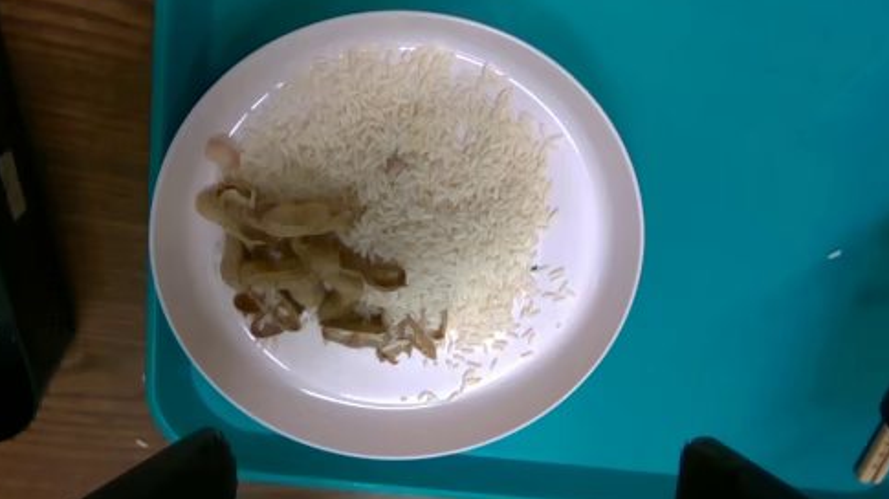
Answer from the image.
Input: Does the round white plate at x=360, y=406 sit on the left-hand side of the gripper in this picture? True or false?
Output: True.
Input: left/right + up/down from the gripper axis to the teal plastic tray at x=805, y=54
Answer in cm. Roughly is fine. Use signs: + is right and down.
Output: 13, -4
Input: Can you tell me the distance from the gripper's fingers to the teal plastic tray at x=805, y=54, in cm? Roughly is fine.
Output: 22
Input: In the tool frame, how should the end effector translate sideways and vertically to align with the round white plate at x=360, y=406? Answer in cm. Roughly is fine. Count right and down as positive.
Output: -4, 11
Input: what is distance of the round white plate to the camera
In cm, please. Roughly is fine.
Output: 27
